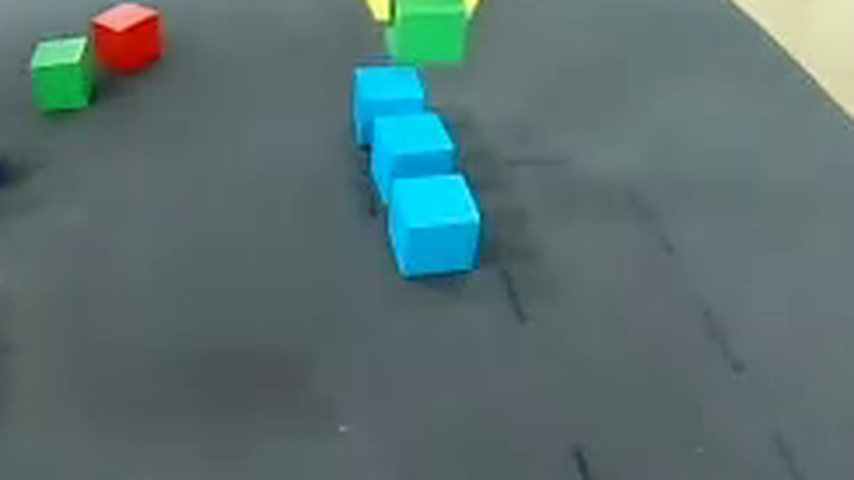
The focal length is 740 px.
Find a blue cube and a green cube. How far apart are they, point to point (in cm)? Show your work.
Blue cube: pixel (428, 215), depth ≈ 29.1 cm
Green cube: pixel (428, 12), depth ≈ 30.4 cm
Offset across the image ≈ 8.8 cm
Depth offset = 30.4 - 29.1 = 1.3 cm
Total distance = √(offset across the image² + depth offset²) = √(8.8² + 1.3²) = 8.9 cm
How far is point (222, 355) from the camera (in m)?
0.267
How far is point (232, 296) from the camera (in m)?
0.289
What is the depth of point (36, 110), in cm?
37.1
